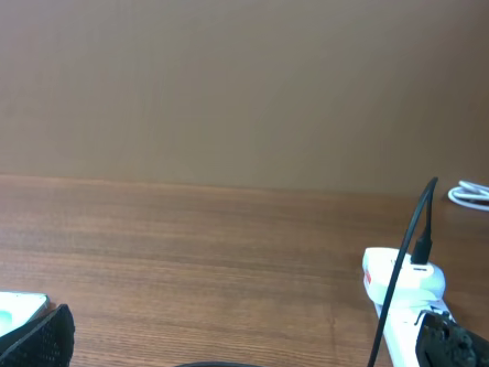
Should the jaws be shifted right to match up with the phone? Write 1 for yes and 0 for no. -> 0
What's the remaining forward stroke to the phone? A rough figure will do. Don't use digits. -> nineteen centimetres
